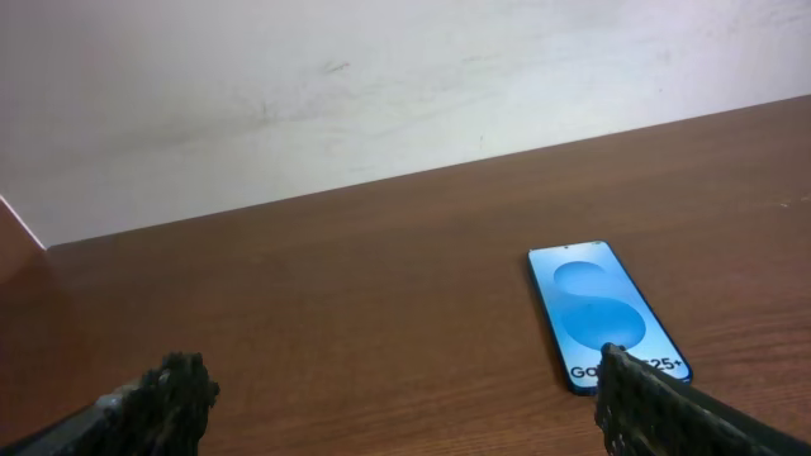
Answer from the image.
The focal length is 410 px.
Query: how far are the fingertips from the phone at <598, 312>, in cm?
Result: 26.4 cm
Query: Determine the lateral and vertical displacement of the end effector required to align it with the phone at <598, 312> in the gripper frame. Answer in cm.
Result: 14.7 cm to the right, 12.3 cm down
